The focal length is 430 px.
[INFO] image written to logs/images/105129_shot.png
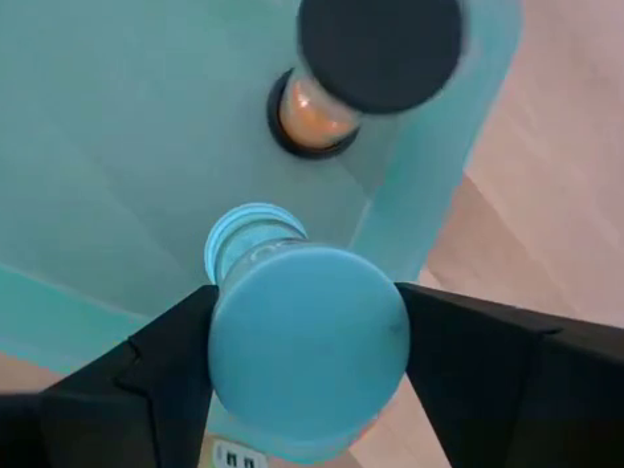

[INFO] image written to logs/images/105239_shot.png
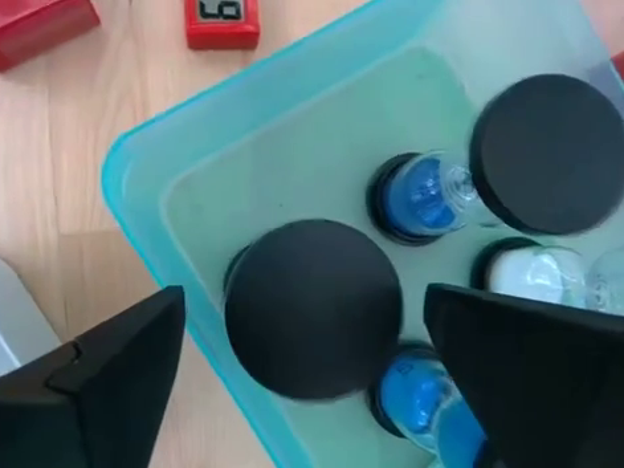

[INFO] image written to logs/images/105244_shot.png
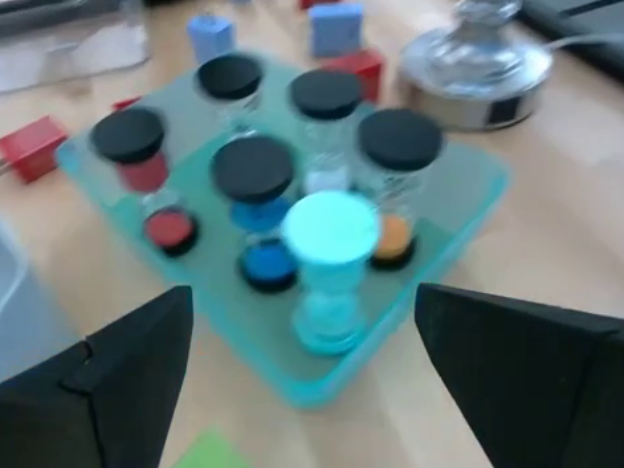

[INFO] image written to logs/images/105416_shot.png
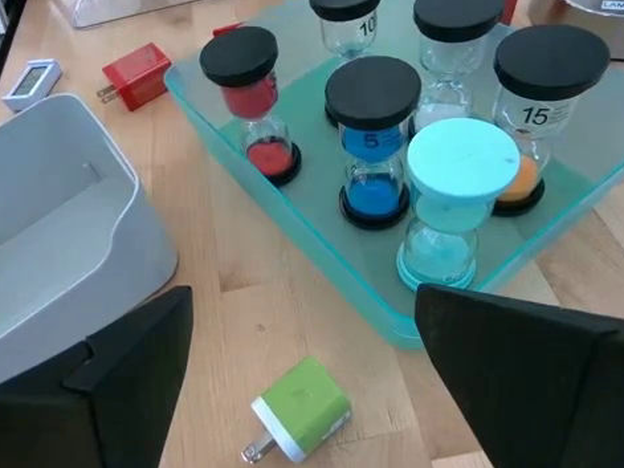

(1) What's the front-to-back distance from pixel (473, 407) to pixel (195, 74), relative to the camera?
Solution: around 0.218 m
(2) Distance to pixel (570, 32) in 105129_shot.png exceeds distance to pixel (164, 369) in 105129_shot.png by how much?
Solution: around 0.177 m
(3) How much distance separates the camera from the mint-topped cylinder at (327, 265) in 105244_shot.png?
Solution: around 0.191 m
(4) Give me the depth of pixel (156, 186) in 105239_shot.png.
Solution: around 0.199 m
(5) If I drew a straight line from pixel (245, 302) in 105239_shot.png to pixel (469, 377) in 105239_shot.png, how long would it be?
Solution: around 0.052 m
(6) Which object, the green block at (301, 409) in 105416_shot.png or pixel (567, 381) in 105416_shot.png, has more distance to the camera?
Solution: the green block at (301, 409) in 105416_shot.png
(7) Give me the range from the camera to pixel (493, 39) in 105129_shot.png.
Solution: around 0.233 m
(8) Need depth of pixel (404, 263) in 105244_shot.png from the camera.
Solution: around 0.303 m
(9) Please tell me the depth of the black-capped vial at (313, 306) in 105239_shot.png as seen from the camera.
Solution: around 0.109 m
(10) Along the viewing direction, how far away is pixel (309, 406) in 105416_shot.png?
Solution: around 0.201 m
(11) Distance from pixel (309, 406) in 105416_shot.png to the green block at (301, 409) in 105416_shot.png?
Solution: around 0.004 m
